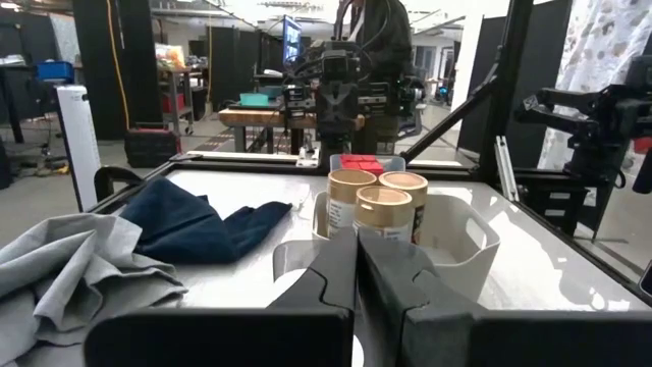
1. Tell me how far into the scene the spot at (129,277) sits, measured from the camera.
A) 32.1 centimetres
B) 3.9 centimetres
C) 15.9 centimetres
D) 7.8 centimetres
A) 32.1 centimetres
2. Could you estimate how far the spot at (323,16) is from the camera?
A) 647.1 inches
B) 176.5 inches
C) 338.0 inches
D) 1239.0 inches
B) 176.5 inches
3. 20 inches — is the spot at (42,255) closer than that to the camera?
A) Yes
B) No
A) Yes
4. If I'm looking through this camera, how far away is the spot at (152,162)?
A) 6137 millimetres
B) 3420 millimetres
B) 3420 millimetres
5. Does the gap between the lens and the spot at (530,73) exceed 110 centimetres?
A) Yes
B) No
A) Yes
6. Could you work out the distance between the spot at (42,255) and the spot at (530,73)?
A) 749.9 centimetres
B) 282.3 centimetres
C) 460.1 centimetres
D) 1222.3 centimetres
B) 282.3 centimetres
